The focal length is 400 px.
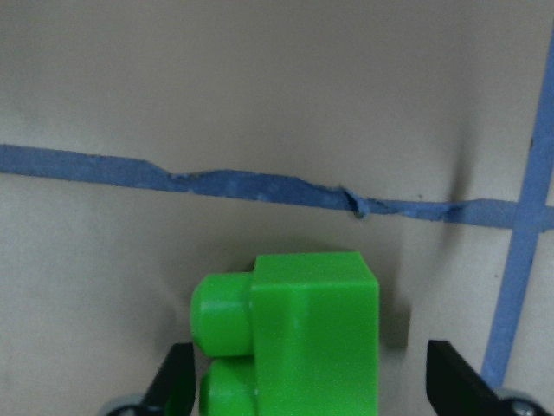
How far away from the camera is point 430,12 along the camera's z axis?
0.132 metres

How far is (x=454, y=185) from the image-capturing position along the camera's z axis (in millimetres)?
143

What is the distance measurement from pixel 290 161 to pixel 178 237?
4.9 cm

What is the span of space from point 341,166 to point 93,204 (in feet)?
0.296

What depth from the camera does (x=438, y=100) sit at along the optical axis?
138 millimetres

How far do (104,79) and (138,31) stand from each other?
20mm

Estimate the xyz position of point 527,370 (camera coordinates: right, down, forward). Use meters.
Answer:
(0.097, 0.065, 0.157)

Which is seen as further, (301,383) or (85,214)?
(85,214)

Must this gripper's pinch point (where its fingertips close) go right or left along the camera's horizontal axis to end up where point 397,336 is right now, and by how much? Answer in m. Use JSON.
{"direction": "right", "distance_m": 0.034}

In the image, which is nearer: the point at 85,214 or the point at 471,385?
the point at 471,385

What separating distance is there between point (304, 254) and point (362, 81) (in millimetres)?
63

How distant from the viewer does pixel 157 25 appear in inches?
5.24

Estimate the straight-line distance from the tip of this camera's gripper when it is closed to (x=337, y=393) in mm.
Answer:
38

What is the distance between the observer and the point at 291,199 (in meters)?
0.144

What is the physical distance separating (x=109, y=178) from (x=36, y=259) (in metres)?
0.042

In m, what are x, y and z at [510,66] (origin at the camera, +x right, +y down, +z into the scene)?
(0.078, -0.047, 0.136)

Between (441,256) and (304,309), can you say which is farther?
(441,256)

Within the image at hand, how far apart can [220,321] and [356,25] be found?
0.106 metres

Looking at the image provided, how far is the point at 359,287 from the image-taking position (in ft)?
0.382

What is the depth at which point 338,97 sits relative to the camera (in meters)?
0.137

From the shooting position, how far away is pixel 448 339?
0.154 metres

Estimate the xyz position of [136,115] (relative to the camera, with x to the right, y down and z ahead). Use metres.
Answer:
(-0.051, -0.031, 0.138)

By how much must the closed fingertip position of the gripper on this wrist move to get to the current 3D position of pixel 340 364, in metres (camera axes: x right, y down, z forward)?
(0.007, -0.012, -0.039)

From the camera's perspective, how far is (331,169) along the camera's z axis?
142mm
